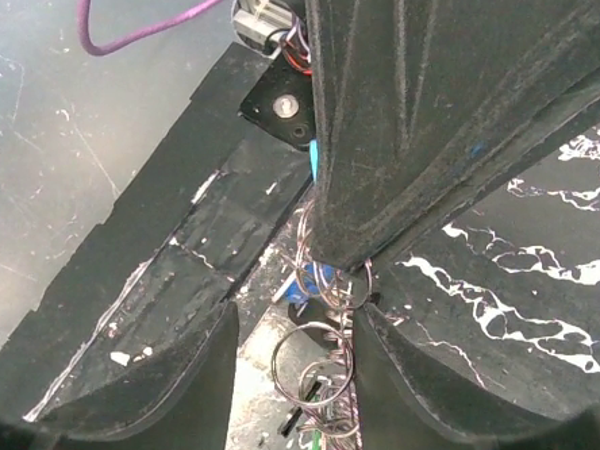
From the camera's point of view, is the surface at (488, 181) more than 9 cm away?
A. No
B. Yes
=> B.
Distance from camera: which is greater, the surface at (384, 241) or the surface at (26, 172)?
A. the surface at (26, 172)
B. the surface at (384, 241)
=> A.
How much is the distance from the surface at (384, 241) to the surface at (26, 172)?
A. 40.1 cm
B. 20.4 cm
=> A.
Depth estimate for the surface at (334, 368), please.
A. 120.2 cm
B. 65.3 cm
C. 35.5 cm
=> C.
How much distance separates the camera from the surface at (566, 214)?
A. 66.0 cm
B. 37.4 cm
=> B.
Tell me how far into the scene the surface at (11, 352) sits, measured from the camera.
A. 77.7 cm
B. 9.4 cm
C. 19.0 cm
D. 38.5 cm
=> D.
